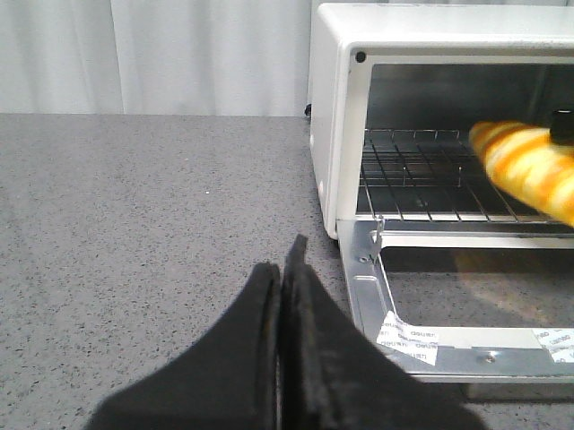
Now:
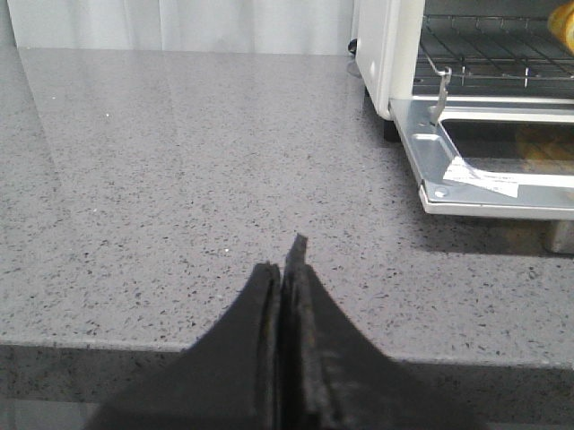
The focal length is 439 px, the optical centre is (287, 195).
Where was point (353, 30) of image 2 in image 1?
[309, 94]
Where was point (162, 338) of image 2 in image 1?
out of view
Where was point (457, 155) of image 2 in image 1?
[391, 307]
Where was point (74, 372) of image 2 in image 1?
out of view
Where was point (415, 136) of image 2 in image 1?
[356, 278]
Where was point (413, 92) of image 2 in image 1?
[357, 211]
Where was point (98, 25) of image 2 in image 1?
[57, 91]
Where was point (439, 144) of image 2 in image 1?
[375, 290]
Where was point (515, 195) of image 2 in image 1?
[433, 363]
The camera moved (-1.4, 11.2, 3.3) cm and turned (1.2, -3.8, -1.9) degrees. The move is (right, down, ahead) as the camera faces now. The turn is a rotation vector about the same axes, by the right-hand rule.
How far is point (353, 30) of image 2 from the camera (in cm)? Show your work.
In image 1: (309, 94)
Lens distortion: small
With the camera's turn undone = (309, 94) rotated by (-1.2, 3.8, 1.9) degrees = (341, 104)
Shift in y = 104 - 30 = 74 px
Pixels from centre = 104 - 195 = -91 px
Depth = (focal length × move down - pixels from centre × move ahead) / shift = (439 × 11.2 - (-91) × 3.3) / 74 = (4916.8 - (-300.3)) / 74 = 5217.1 / 74 = 70.5 cm
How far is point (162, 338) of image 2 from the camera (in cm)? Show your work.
In image 1: out of view, so can't triangulate
Estimated depth ≈ 19.2 cm
